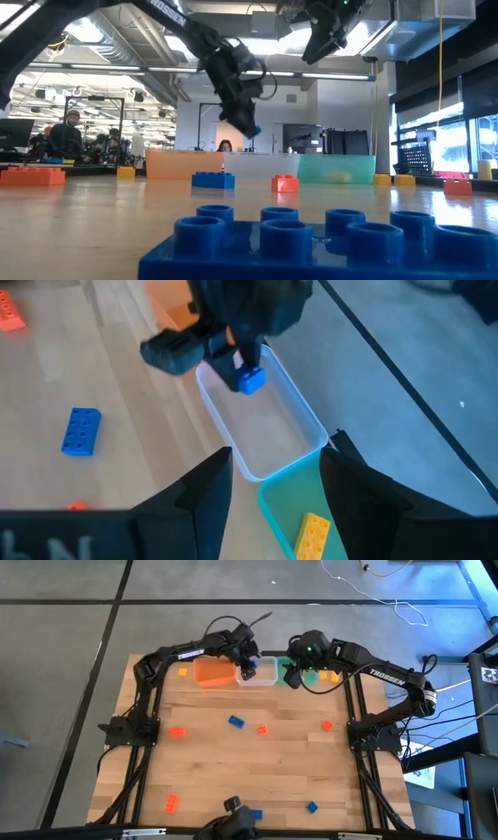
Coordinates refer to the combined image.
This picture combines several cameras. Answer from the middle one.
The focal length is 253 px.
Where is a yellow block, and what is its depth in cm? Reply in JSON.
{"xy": [313, 535], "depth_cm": 34.0}
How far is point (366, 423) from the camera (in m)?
1.401
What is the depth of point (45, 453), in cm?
34.6
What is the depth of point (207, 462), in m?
0.091
